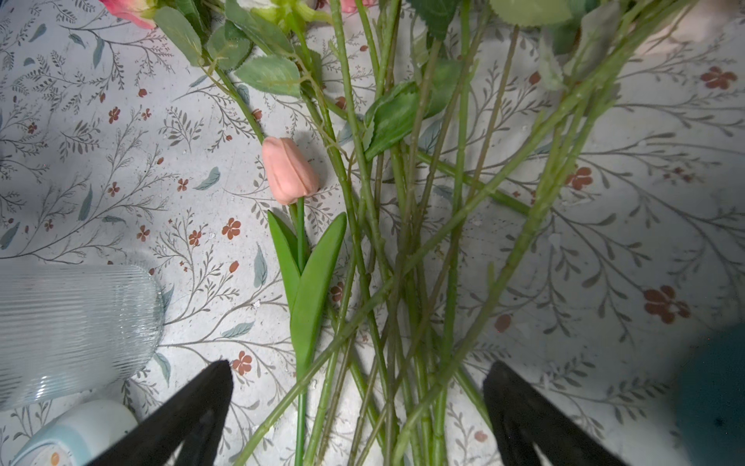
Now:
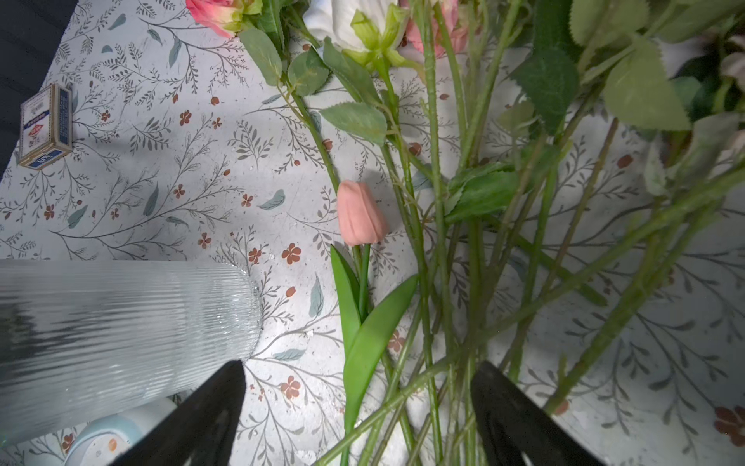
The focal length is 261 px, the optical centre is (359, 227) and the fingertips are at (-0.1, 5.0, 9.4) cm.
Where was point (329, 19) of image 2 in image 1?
out of view
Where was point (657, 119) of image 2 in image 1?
[543, 15]
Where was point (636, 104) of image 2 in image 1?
[521, 3]
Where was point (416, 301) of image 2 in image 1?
[350, 242]
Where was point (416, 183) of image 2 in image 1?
[345, 135]
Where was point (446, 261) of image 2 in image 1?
[372, 195]
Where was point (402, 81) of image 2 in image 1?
[323, 40]
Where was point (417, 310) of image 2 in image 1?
[352, 255]
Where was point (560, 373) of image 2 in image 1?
[490, 282]
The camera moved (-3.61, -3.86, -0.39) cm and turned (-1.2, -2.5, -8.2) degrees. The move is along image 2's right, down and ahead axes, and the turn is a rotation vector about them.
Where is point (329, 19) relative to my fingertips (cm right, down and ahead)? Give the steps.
In image 1: out of view, so can't triangulate
Depth ≈ 17.8 cm
Right of the camera ≈ -2.0 cm
Down from the camera ≈ -13.3 cm
From the fingertips = (right, down, depth) - fingertips = (-2.0, -13.3, 17.8) - (-0.1, 5.0, 9.4) = (-1.9, -18.3, 8.4) cm
Between the fingers? no
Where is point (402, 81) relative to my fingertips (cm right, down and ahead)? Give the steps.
In image 1: (323, 40)
Lens distortion: small
Without the rotation = (323, 40) rotated by (1.2, 2.5, 8.2) degrees = (362, 30)
Parallax in y = 30 - 81 = -51 px
Pixels from centre = 30 - 227 = -197 px
Depth = (focal length × move down - pixels from centre × move ahead) / parallax = (261 × (-3.86) - (-197) × (-0.39)) / (-51) = (-1007.46 - 76.83) / (-51) = -1084.29 / (-51) = 21.3 cm
Right of the camera ≈ 3.6 cm
Down from the camera ≈ -11.1 cm
From the fingertips = (right, down, depth) - fingertips = (3.6, -11.1, 21.3) - (-0.1, 5.0, 9.4) = (3.7, -16.1, 11.9) cm
Between the fingers? no
